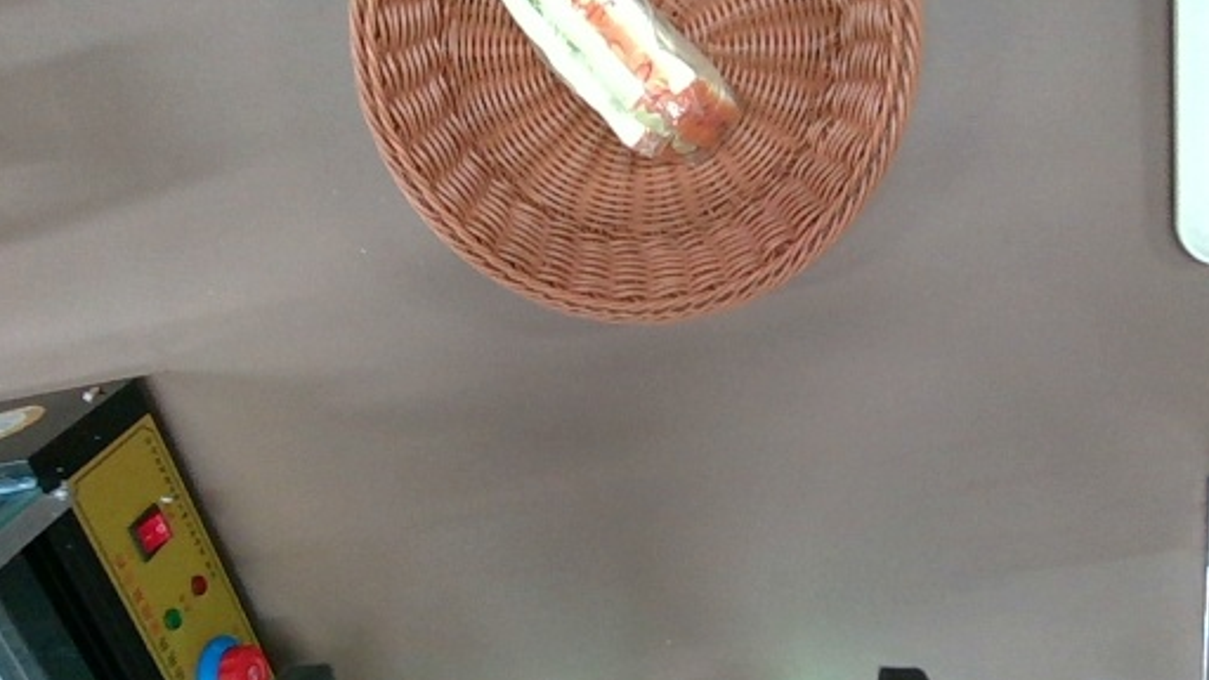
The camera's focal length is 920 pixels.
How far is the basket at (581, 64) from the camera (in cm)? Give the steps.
Physical size ≈ 29.4 cm
Edge pixels: (355, 64), (919, 64)
Size in the image = 919 - 355 = 564 px
Distance from the camera = focal length * physical size / size in the image = 920 * 29.4 / 564 = 48.0 cm
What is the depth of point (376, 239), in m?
0.569
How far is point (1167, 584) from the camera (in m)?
0.677
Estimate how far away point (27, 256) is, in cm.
57.3
